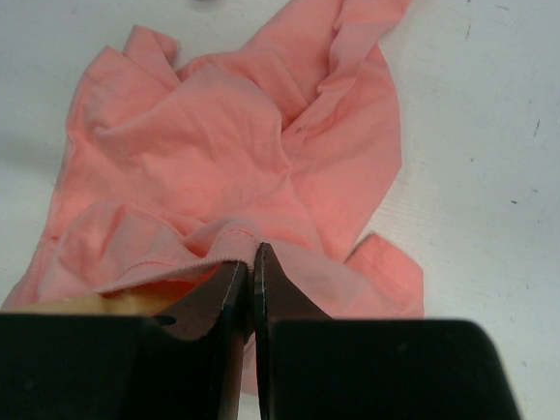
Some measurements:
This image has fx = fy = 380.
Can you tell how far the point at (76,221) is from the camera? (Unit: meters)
0.257 meters
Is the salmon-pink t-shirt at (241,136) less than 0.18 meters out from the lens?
no
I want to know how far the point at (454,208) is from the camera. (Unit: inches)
13.1 inches
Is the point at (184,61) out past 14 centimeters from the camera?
yes
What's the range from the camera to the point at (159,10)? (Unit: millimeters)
326 millimeters
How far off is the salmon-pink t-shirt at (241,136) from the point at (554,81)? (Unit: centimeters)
28.8 centimeters
